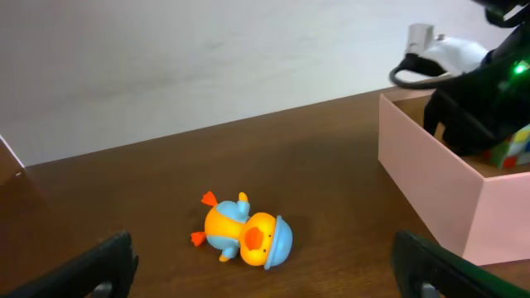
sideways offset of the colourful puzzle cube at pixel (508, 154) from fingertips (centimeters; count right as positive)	26.0
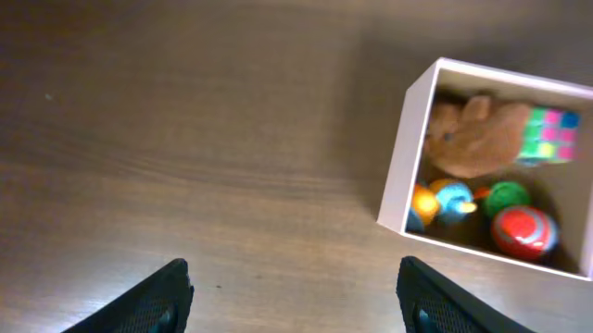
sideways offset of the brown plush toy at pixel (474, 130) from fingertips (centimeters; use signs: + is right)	19.0
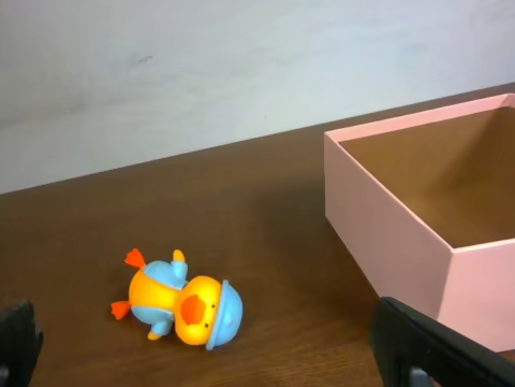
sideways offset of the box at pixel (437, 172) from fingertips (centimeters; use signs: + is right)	24.1
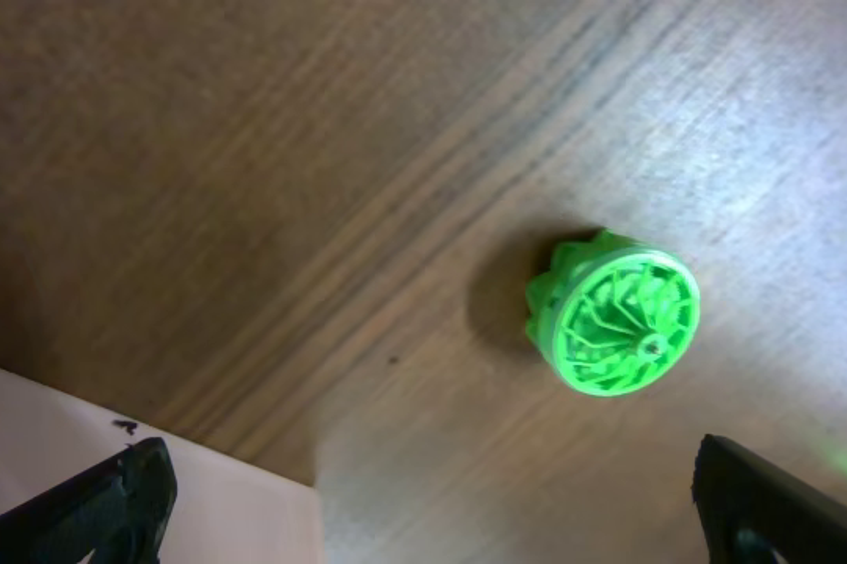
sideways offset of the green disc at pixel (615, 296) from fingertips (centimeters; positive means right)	5.8
